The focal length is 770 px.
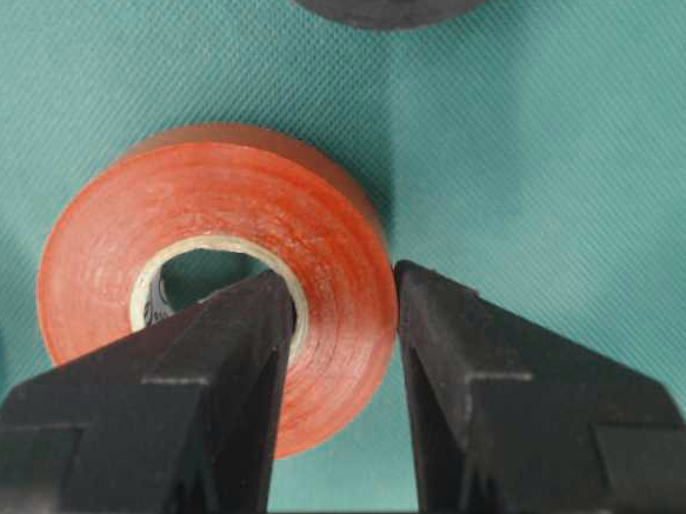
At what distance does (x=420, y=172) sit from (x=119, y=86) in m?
0.068

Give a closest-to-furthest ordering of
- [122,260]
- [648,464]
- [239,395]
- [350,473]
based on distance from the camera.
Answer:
[648,464]
[239,395]
[122,260]
[350,473]

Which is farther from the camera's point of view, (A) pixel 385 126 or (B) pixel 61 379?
(A) pixel 385 126

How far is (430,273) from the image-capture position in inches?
5.73

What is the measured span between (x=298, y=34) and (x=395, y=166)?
3.6 centimetres

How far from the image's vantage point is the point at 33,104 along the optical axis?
0.543 ft

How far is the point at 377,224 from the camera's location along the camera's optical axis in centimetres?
16.0

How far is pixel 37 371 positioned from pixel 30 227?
38mm

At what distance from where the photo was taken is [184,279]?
7.09 inches

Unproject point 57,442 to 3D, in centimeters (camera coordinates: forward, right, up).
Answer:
(7.9, -3.0, -1.9)

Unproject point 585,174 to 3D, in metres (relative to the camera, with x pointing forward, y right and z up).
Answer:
(0.173, 0.055, 0.019)

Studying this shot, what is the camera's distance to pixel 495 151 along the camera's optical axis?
0.171 meters

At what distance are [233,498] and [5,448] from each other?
4.5cm

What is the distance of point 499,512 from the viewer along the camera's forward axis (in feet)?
0.256

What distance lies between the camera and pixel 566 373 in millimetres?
92

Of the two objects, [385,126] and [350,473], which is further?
[350,473]

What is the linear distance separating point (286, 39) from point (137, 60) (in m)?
0.032

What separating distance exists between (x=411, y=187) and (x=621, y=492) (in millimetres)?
105

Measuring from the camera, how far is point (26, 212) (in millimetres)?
174

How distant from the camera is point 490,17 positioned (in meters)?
0.160

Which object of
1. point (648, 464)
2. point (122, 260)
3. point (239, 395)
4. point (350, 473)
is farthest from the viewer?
point (350, 473)

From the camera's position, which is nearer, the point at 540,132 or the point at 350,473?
the point at 540,132

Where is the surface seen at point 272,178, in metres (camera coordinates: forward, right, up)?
(0.144, -0.013, 0.015)
